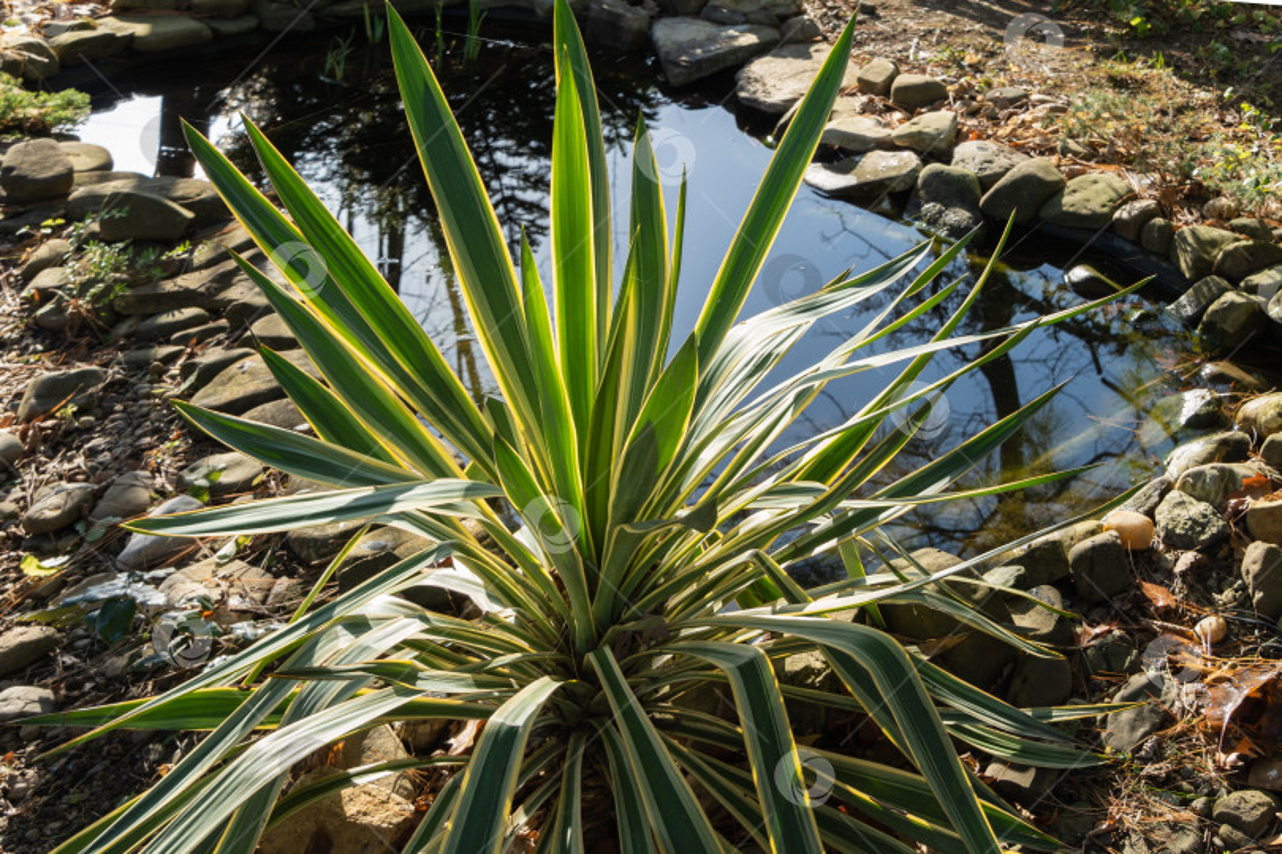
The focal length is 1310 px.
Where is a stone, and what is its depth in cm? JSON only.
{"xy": [152, 187], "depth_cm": 252.8}
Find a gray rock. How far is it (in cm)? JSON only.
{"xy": [247, 385], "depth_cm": 203.3}
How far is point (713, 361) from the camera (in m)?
1.478
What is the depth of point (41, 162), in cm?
257.9
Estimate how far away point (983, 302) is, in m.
2.346
